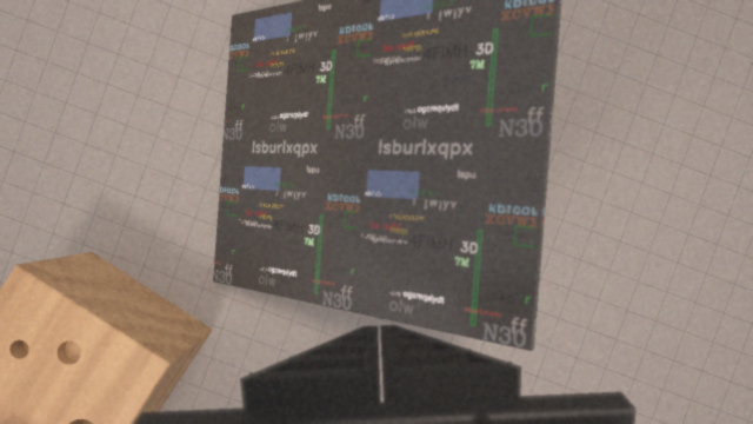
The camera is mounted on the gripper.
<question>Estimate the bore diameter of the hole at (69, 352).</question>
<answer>0.9 cm</answer>
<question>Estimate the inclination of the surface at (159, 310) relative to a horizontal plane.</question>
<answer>90 deg</answer>
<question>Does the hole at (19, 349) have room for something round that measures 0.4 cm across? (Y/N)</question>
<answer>Y</answer>
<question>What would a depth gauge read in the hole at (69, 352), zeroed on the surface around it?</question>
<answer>0.5 cm</answer>
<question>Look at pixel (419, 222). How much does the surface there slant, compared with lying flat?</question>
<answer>33 deg</answer>
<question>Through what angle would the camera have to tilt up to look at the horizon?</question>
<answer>89 deg</answer>
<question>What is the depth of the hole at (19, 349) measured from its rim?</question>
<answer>0.7 cm</answer>
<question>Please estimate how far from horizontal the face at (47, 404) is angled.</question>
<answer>0 deg</answer>
